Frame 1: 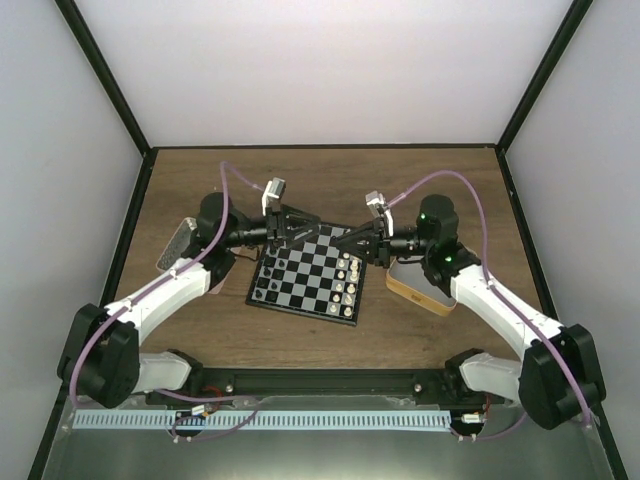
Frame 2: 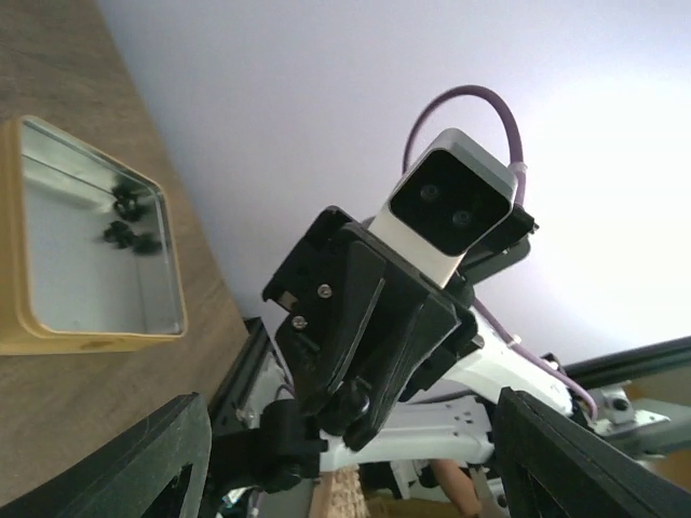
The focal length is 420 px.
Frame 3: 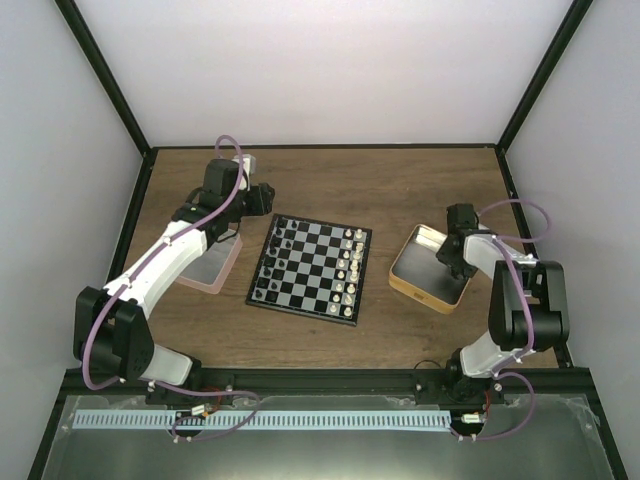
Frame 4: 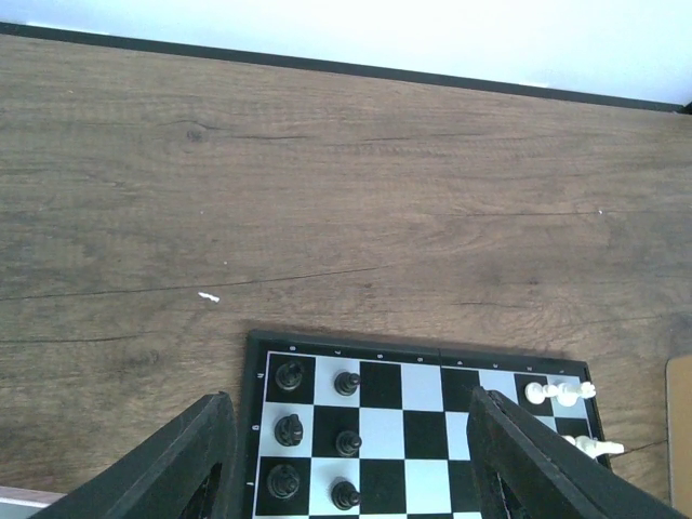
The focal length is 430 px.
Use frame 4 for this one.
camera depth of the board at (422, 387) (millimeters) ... 305
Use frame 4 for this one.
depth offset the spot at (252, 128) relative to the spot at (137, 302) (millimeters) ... 91
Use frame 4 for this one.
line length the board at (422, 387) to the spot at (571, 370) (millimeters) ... 141
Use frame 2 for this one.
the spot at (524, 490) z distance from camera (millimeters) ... 81
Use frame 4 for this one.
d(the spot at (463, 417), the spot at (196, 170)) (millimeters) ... 281
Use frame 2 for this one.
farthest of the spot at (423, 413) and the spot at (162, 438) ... spot at (423, 413)
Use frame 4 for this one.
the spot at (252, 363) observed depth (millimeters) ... 277
